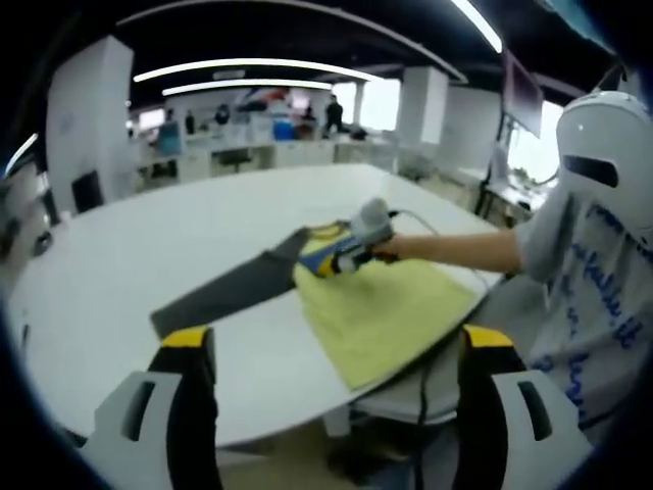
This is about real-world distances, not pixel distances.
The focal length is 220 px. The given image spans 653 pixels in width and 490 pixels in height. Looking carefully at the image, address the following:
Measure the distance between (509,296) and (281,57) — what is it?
6.085 metres

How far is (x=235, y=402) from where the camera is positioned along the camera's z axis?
21.5cm

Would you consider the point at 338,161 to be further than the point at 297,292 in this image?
Yes

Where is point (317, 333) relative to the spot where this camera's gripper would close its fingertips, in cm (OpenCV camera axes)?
(-2.5, 10.9, 21.7)

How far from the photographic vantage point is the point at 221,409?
200mm

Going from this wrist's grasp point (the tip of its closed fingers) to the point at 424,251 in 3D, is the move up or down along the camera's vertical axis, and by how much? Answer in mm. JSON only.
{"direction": "up", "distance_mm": 27}

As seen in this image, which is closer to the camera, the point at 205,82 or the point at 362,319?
the point at 362,319

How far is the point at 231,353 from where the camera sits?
284 mm

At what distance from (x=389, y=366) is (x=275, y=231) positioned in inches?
18.56

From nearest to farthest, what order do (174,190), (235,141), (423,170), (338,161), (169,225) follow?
(169,225) < (174,190) < (235,141) < (338,161) < (423,170)

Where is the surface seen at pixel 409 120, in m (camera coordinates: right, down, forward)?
(1.675, -2.615, 4.126)

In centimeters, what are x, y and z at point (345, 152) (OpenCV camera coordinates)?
(15.9, -124.2, 297.4)

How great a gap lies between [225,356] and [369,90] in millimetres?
6800

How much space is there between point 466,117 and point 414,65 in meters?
1.736

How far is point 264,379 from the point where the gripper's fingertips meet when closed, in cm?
22.9

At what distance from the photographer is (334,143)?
2.689 metres

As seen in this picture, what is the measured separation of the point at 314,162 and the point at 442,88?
3669 mm

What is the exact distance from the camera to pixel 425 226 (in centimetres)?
73.9

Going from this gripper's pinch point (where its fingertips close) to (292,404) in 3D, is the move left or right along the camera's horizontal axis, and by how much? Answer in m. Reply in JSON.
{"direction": "left", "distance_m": 0.055}

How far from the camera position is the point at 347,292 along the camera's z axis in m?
0.432

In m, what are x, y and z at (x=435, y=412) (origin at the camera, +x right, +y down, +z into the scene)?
(0.088, 0.152, 0.127)

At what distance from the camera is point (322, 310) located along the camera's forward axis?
38.3cm

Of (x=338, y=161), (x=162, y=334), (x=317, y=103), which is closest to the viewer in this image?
(x=162, y=334)

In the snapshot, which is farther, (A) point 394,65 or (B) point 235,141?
(A) point 394,65

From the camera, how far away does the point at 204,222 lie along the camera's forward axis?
625 mm

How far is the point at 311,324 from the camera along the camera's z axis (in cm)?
35.7

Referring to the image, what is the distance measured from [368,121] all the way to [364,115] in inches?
10.21
